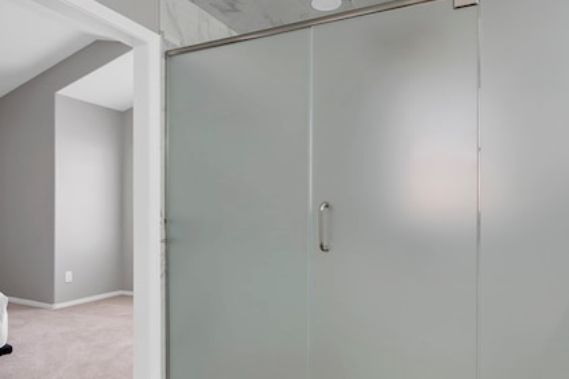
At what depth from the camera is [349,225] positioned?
1.82 metres

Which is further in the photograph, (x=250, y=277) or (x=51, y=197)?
(x=51, y=197)

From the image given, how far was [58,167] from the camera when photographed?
4.98 meters

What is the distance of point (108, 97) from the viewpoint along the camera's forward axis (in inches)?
211

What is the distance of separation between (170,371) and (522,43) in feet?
7.55

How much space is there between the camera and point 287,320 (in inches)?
76.7

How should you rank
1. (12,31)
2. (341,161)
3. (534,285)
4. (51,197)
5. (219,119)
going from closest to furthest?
(534,285) → (341,161) → (219,119) → (12,31) → (51,197)

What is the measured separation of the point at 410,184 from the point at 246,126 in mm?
878

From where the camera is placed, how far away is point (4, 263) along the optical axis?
5.29 m

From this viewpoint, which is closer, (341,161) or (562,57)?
(562,57)

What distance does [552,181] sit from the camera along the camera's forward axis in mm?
1454

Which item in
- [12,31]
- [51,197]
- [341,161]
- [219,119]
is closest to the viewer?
[341,161]

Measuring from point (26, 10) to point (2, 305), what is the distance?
251cm

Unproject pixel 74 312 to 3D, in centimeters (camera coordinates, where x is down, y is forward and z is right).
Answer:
(140, 467, -236)

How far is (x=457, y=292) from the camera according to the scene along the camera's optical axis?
62.1 inches

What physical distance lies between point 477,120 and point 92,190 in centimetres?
499

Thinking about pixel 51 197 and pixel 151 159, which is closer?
pixel 151 159

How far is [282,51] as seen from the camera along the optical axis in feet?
6.68

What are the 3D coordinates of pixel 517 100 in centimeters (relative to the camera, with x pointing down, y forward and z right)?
(-33, 153, 86)

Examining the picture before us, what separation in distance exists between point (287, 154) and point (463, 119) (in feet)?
2.59

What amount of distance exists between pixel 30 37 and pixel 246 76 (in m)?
3.28

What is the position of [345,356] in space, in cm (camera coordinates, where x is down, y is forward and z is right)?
(75, 179, 28)

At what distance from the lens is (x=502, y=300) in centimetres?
151
